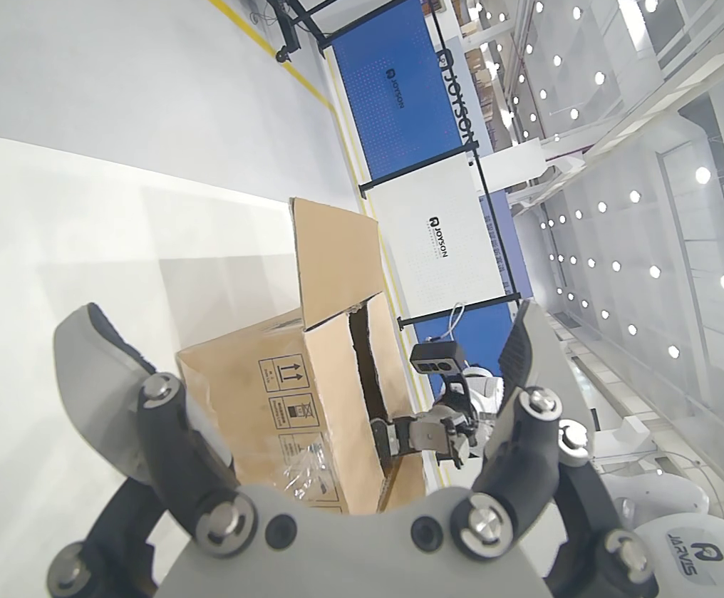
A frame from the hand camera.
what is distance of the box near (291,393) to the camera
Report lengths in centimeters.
31.3 centimeters.
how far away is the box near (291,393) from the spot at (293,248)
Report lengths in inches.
15.3 inches.
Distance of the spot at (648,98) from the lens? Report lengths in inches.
156.4 inches.
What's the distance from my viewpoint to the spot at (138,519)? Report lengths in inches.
3.1 inches.
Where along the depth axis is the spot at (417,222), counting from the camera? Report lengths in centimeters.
320.4 centimeters.
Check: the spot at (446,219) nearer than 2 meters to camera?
Nope.
